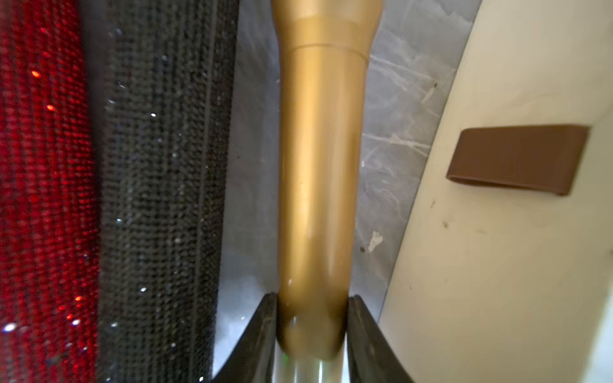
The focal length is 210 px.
Prompt: What left-right and up-down translation of the end effector aligns it with the slim gold cylindrical microphone, leaving depth alone? A rough figure will do.
Response: 6 mm right and 98 mm up

Prompt: What's the distance from my viewpoint to the slim gold cylindrical microphone? A rough figure will do.
Response: 67 mm

